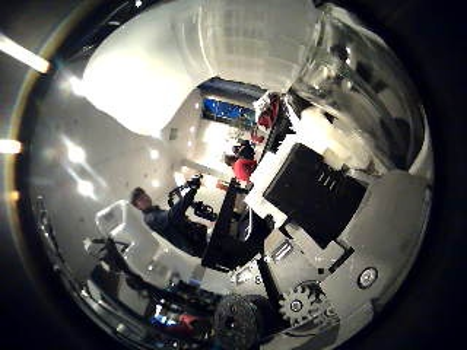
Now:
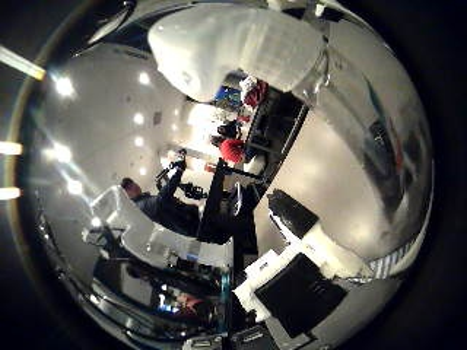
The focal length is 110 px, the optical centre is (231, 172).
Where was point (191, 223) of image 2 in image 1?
[198, 244]
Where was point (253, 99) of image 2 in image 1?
[266, 120]
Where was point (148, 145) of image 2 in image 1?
[162, 158]
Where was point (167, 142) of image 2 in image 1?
[181, 157]
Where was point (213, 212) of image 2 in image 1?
[222, 233]
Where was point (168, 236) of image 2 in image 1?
[172, 259]
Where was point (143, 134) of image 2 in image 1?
[159, 148]
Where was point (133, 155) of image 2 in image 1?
[147, 167]
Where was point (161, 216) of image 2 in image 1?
[170, 231]
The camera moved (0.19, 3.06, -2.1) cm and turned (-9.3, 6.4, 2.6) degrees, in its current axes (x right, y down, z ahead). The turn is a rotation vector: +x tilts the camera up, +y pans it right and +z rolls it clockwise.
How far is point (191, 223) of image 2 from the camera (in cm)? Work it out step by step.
Match in image 1: (198, 244)
Lens distortion: too large to triangulate
Estimated depth ~ 94.1 cm
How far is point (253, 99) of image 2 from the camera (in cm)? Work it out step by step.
Match in image 1: (266, 120)
Lens distortion: too large to triangulate
Estimated depth ~ 106.7 cm
